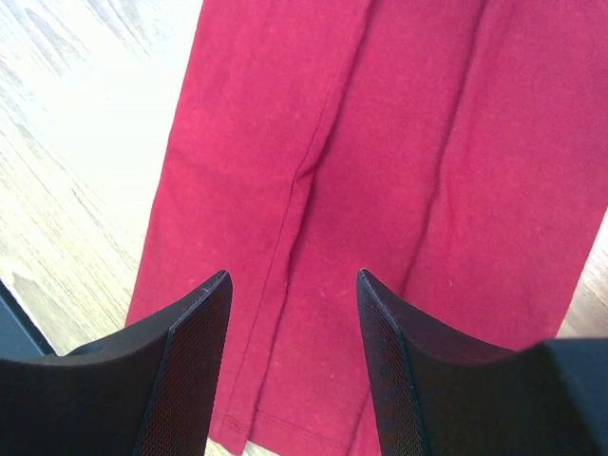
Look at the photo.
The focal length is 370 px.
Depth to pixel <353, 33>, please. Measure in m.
about 0.234 m
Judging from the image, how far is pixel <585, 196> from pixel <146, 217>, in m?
about 0.291 m
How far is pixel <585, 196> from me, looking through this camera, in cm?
about 21.5 cm
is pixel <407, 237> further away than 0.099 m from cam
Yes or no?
yes
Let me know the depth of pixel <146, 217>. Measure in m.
about 0.280 m
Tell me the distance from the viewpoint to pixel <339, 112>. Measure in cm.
about 24.2 cm
